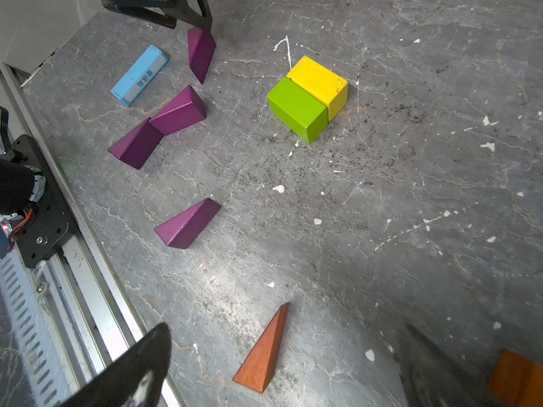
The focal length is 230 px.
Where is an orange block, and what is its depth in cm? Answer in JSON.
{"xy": [531, 384], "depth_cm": 13.9}
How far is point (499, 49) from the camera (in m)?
0.233
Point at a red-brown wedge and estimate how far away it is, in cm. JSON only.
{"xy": [265, 352], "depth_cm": 17.5}
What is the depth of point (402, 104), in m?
0.238
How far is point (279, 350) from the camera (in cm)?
20.0
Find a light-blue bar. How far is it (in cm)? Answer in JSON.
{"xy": [139, 75], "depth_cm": 31.3}
